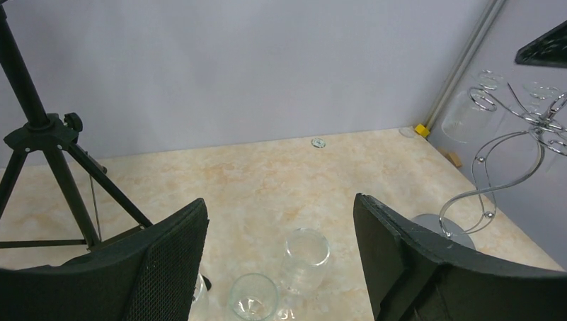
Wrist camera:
Comparing point [119, 265] with point [438, 217], the nearer to the camera is point [119, 265].
Comparing how far point [49, 293] and point [130, 31] are from the camera, the farther is point [130, 31].
The range from the camera to point [37, 100] is 13.2 inches.
The camera sees point [554, 202] at a depth of 28.6 inches.
